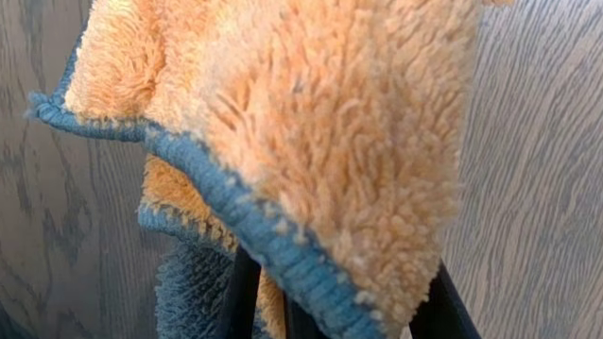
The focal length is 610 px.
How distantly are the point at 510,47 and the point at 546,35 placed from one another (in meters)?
0.022

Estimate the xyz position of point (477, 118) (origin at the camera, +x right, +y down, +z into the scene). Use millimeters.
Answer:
(117, -33, 412)

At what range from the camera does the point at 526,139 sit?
16.30 inches

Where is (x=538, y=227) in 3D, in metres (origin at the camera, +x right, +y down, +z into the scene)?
(0.169, 0.042, 0.439)

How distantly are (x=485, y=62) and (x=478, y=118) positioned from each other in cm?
3.7

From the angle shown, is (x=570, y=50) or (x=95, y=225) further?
(x=95, y=225)

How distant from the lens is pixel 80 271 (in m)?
0.480

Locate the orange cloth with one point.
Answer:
(313,50)

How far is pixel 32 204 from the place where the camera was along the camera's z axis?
0.459 metres

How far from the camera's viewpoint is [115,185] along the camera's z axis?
0.450m

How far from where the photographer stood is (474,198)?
43.4cm

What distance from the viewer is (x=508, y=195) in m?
0.431

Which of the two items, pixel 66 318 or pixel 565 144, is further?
pixel 66 318

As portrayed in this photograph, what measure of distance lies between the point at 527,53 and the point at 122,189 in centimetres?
29.7

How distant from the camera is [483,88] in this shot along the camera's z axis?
403 mm

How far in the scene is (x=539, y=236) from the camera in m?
0.443
